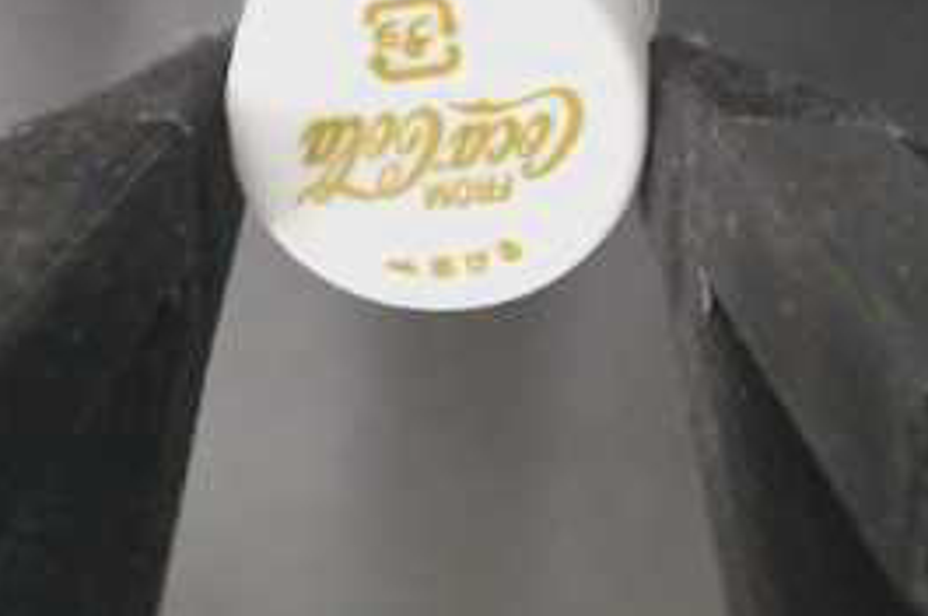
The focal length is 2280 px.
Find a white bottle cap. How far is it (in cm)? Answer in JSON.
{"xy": [449, 5], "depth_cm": 16.9}
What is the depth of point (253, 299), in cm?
40.1
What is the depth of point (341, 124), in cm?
17.0
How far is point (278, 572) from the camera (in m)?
0.423
